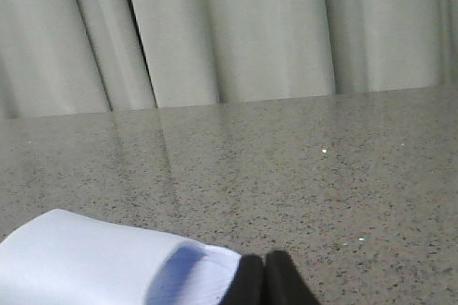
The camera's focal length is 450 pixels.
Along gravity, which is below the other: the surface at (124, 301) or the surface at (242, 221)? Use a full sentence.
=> Of the surface at (124, 301) and the surface at (242, 221), the surface at (242, 221) is lower.
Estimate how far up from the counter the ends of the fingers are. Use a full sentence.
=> The tool tip's height over the counter is 3.6 in.
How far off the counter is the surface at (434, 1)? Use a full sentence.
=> Measured up from the counter, the surface at (434, 1) is at 4.1 in.
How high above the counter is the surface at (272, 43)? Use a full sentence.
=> The surface at (272, 43) is 2.9 in above the counter.
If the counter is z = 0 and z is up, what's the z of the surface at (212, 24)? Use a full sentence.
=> Measured up from the counter, the surface at (212, 24) is at 4.2 in.
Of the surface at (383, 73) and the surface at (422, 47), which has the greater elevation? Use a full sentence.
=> The one that's higher is the surface at (422, 47).
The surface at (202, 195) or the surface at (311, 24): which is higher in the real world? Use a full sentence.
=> The one that's higher is the surface at (311, 24).
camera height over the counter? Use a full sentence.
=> The lens's height over the counter is 6.5 in.
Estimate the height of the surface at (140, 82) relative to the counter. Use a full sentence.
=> Measured up from the counter, the surface at (140, 82) is at 1.6 in.
